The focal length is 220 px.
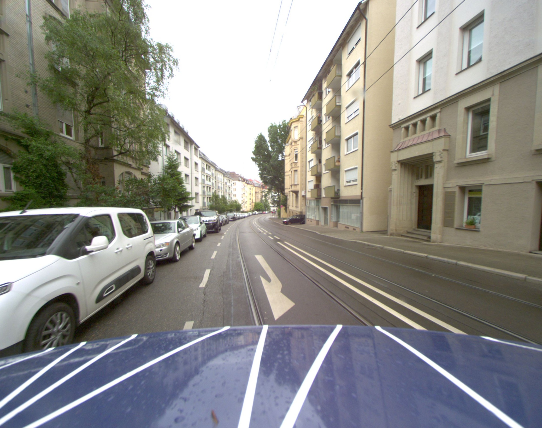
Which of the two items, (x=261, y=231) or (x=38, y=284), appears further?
(x=261, y=231)

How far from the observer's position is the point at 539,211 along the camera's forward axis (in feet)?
22.9

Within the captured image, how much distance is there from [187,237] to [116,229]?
202 inches

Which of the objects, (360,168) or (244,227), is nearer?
(360,168)

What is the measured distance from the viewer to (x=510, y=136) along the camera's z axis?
7.57 meters

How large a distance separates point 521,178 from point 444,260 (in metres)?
3.68

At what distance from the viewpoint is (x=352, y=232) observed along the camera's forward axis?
1721 cm

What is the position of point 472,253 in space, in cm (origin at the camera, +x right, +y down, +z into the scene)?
(736, 146, 816)

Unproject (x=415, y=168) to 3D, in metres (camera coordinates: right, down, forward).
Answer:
(7.86, -2.45, 12.06)

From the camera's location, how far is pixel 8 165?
908cm

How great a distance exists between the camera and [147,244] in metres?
5.09

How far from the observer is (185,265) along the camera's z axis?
727cm

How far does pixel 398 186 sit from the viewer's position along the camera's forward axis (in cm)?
1230

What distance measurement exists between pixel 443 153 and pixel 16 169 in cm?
1712

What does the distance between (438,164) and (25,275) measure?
506 inches

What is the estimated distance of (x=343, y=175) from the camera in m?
19.3

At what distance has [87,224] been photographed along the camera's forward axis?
3207mm

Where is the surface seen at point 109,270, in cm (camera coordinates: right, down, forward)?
(-257, 91, 340)

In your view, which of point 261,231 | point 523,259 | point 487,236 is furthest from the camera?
point 261,231

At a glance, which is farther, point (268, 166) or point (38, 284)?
point (268, 166)

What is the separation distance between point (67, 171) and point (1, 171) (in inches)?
137

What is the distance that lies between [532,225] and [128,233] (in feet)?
37.3

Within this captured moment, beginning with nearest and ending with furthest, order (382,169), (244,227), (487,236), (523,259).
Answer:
(523,259)
(487,236)
(382,169)
(244,227)
